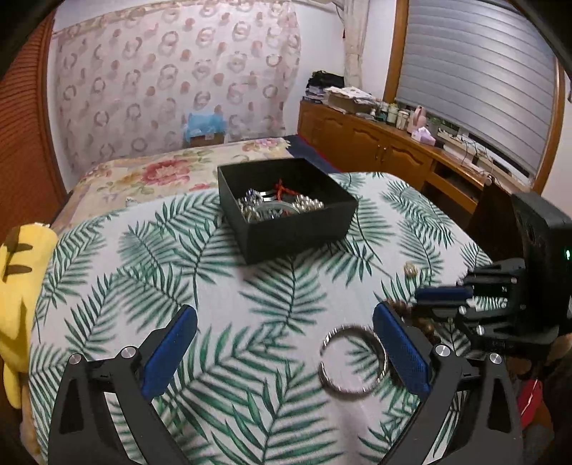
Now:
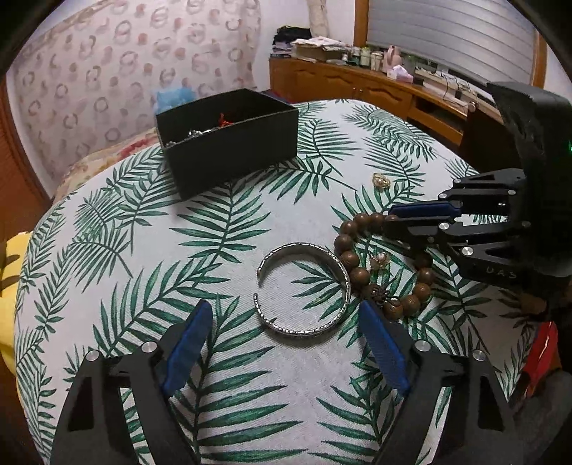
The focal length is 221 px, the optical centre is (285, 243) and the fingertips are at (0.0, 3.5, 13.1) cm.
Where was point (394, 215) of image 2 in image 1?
[421, 299]
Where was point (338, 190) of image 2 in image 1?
[378, 277]
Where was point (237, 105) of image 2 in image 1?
[291, 171]
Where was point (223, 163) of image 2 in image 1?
[291, 241]
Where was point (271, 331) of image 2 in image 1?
[328, 388]
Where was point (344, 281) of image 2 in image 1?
[382, 354]
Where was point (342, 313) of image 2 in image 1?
[379, 379]
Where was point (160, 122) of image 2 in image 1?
[224, 175]
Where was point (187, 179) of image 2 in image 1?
[258, 250]
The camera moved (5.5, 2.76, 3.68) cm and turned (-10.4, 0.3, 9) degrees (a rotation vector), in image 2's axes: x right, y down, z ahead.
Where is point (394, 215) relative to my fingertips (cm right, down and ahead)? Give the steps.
Match in image 1: (421, 299)
Lens distortion: too large to triangulate
Depth: about 15.5 cm
Right of the camera: about 8.4 cm
Down from the camera: about -2.2 cm
From the fingertips = (right, down, depth) - fingertips = (8.4, -2.2, 15.5) - (0.0, 3.5, 13.1) = (8.4, -5.7, 2.4) cm
Would closing now pinch that exact spot? no
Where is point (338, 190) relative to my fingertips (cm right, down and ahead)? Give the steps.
Match in image 1: (378, 277)
Lens distortion: too large to triangulate
Depth: about 19.2 cm
Right of the camera: about 4.8 cm
Down from the camera: about -4.8 cm
From the fingertips = (right, down, depth) - fingertips = (4.8, -4.8, 19.2) - (0.0, 3.5, 13.1) = (4.8, -8.3, 6.1) cm
Would closing now pinch that exact spot? no
